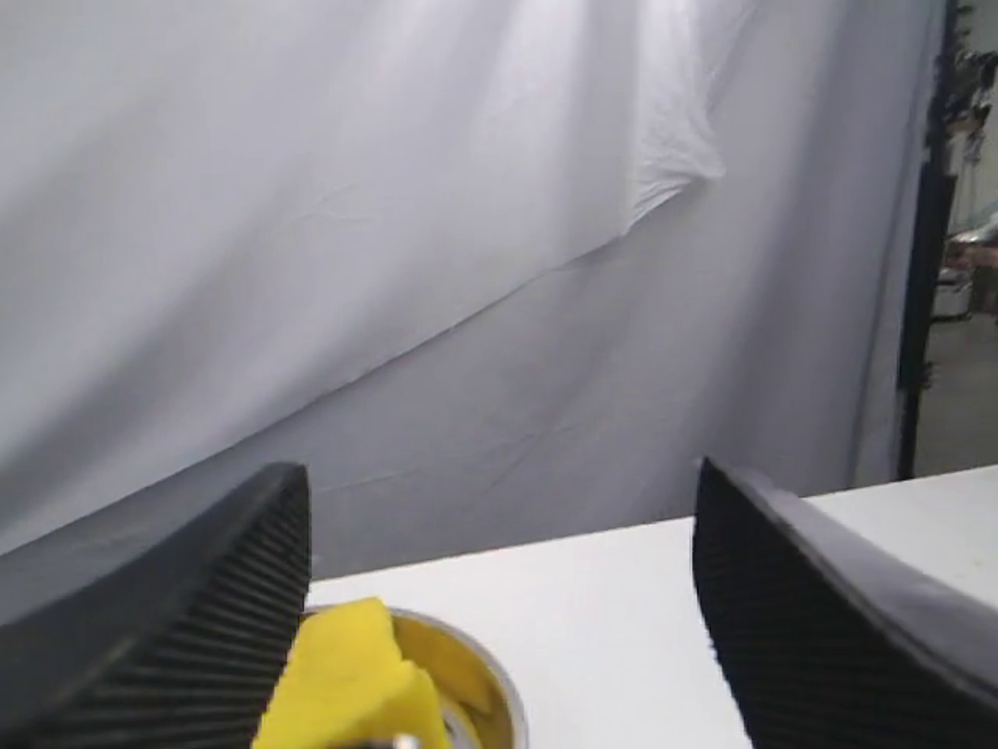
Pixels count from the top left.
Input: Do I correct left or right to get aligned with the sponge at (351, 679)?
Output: left
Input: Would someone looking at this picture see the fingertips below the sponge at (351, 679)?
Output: no
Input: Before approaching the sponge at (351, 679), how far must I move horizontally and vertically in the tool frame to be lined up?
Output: left 76 mm and down 229 mm
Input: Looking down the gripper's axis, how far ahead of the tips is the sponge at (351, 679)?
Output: about 209 mm
